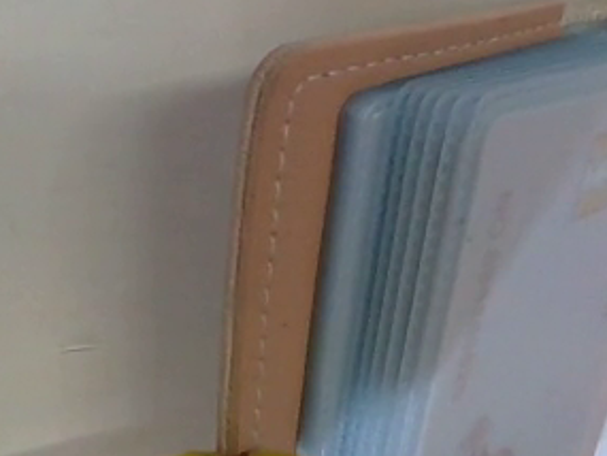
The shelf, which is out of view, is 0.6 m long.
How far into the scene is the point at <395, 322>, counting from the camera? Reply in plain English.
The distance between the camera and the point at <395, 322> comes out to 98 millimetres.
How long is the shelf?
0.6 m
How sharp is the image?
The image is rather soft and blurry, with dim lighting.
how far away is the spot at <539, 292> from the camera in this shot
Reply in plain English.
The distance between the lens and the spot at <539, 292> is 110 millimetres.
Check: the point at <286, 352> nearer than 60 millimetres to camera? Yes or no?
No
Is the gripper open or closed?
Can't tell from this view
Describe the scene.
An open tan holder with pale stitching along its edge lies on a plain, light surface. Inside it is a stack of clear, bluish plastic sleeves, and the top one appears to hold a pale card with faint markings. A bit of something yellow shows at the bottom edge.
